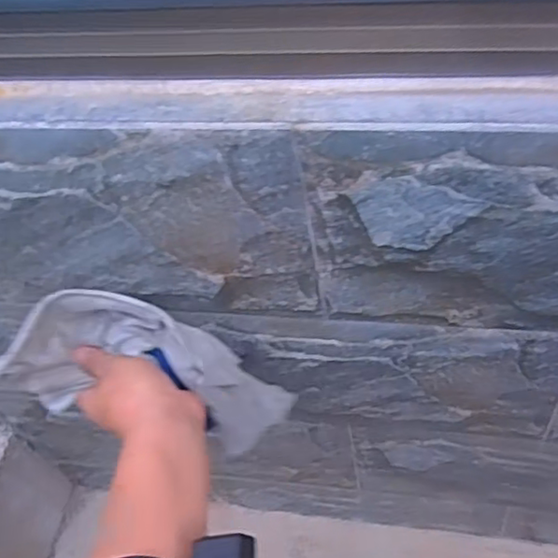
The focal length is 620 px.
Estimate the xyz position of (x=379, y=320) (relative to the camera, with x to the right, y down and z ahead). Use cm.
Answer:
(8.0, 3.2, 48.6)

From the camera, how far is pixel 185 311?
0.52 m

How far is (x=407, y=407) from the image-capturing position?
0.59 meters

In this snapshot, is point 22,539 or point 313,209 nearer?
point 313,209

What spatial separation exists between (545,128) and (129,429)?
1.116ft

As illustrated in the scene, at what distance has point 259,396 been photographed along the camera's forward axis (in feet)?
1.87

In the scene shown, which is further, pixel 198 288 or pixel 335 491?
pixel 335 491

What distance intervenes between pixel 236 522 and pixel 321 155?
65.9 centimetres

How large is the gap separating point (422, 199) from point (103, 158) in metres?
0.20

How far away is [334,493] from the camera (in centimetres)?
80.4

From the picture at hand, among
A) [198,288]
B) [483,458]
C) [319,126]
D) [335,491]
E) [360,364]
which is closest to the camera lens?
[319,126]

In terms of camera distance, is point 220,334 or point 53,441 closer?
point 220,334

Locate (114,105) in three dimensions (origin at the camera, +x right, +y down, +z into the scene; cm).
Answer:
(-10.3, -10.9, 39.0)

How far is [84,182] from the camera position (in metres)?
0.41

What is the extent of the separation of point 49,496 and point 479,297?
661mm

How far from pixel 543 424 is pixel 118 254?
0.41 meters

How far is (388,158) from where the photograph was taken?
35.5 centimetres

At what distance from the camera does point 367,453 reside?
0.70 metres

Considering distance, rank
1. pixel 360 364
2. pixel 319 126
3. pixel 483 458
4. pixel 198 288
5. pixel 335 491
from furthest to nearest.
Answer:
pixel 335 491 > pixel 483 458 > pixel 360 364 > pixel 198 288 > pixel 319 126

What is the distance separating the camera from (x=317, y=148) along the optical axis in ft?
1.18

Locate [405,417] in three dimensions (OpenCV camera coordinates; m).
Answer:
(0.123, 0.133, 0.606)

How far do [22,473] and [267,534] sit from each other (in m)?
0.33

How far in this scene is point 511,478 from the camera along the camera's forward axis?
26.85 inches
